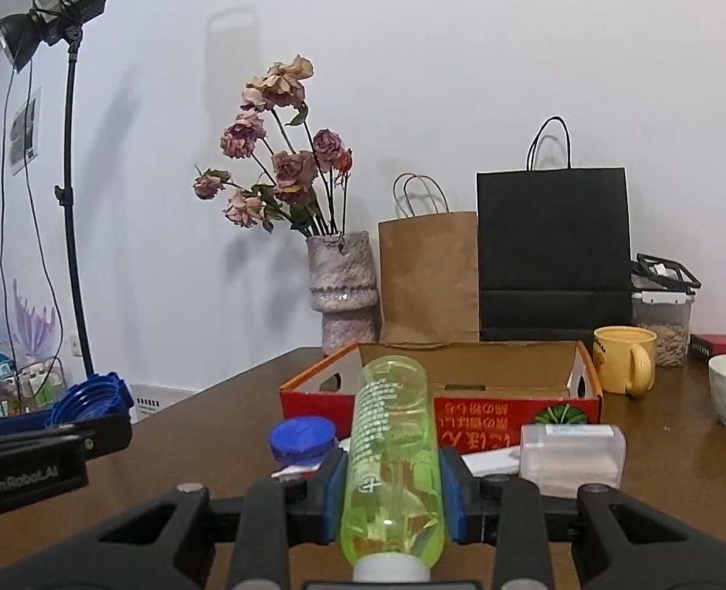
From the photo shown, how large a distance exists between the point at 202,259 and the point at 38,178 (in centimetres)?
118.4

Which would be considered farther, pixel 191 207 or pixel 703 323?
pixel 191 207

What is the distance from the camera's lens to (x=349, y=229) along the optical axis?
3.147ft

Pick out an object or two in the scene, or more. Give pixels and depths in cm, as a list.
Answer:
- green bottle (392, 459): 12.1 cm
- open red box (545, 407): 37.5 cm

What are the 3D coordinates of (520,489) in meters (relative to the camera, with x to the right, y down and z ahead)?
(0.034, 0.041, 0.087)

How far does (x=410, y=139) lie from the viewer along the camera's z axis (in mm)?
870

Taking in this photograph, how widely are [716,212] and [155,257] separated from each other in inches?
54.88

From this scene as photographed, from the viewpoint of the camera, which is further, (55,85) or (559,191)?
(55,85)

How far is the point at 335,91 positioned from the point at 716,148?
776 mm

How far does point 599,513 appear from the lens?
0.07 m

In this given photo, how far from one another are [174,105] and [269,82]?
0.70 meters

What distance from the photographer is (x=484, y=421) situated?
39.7 cm

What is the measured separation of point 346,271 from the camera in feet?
2.79

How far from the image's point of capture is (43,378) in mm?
1469

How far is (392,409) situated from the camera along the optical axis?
5.71 inches

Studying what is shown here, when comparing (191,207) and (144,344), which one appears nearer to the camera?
(191,207)

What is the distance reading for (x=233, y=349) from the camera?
3.814 feet

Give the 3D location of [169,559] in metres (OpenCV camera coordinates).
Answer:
(-0.031, 0.040, 0.058)
